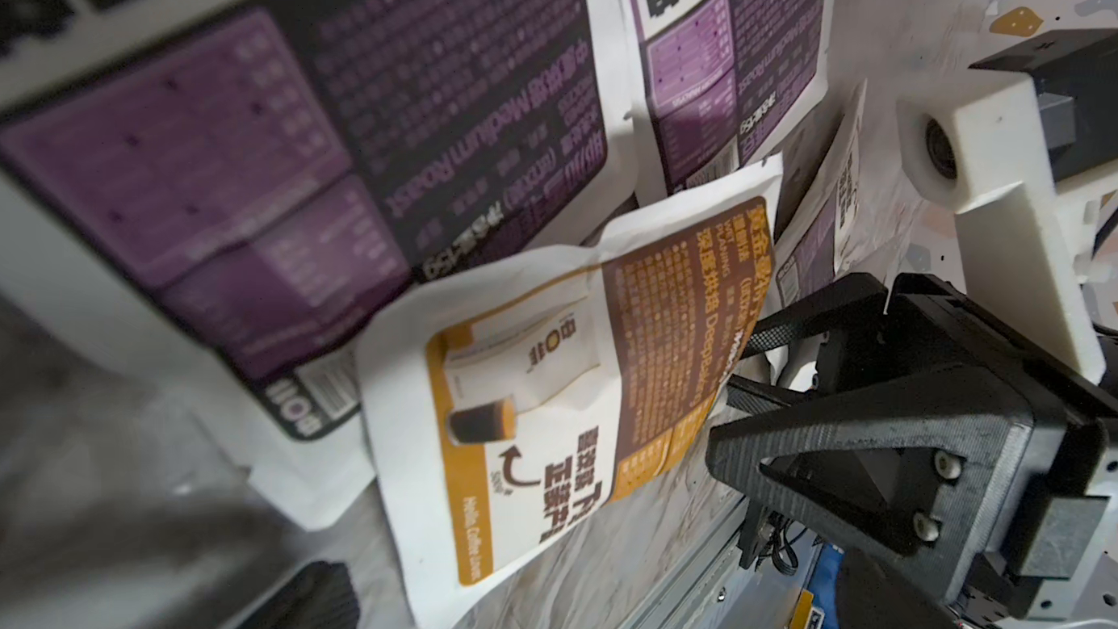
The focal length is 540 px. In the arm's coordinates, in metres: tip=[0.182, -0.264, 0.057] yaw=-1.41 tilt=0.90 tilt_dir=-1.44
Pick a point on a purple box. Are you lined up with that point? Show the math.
Purple box: pixel (193, 148)
Spot straight below the gripper: (470, 486)
Gap right in the picture ≈ -0.029 m
Gap up in the picture ≈ 0.074 m
Picture right, in the arm's axes = (cos(yaw), sin(yaw)) = (cos(-1.41), sin(-1.41)) = (0.160, -0.987)
Picture up, in the arm's axes = (-sin(yaw), cos(yaw)) = (0.987, 0.160)
Move = gap right * picture right + gap up * picture up = -0.029 * (0.160, -0.987) + 0.074 * (0.987, 0.160) = (0.068, 0.040) m
Goal = tip + move = (0.182, -0.264) + (0.068, 0.040) = (0.250, -0.224) m
Length of the move = sqrt(0.068^2 + 0.040^2) = 0.079 m
Lined up (within 0.02 m)? 0.079 >= 0.02, so no
